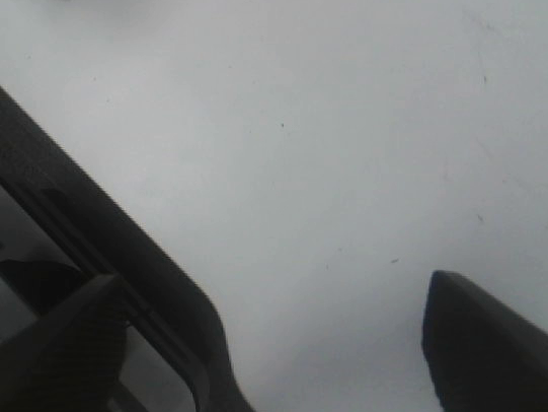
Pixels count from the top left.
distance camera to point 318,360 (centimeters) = 28.4
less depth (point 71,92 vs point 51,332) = point 51,332
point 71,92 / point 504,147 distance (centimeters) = 25.6
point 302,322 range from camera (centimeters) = 28.7
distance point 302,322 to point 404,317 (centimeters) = 5.7
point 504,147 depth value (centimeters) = 29.1
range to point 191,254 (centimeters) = 29.2
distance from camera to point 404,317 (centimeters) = 28.5
